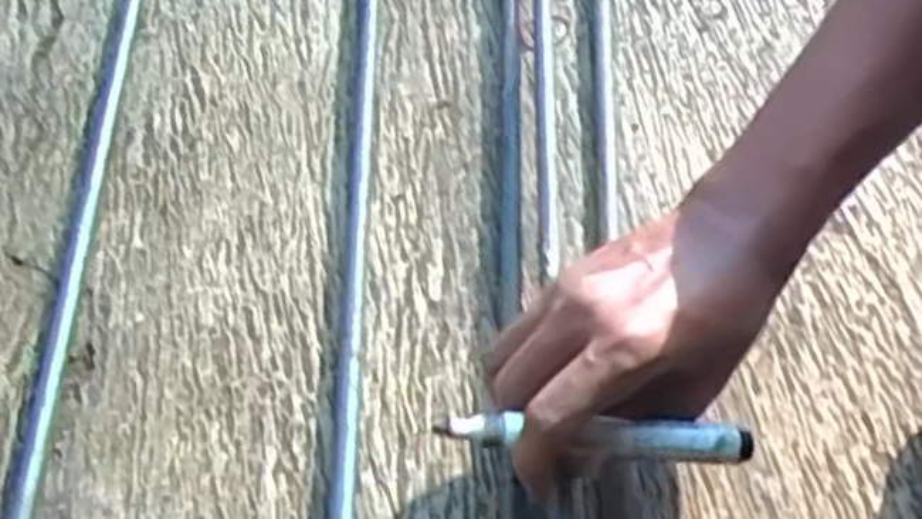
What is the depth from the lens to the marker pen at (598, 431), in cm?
38.2
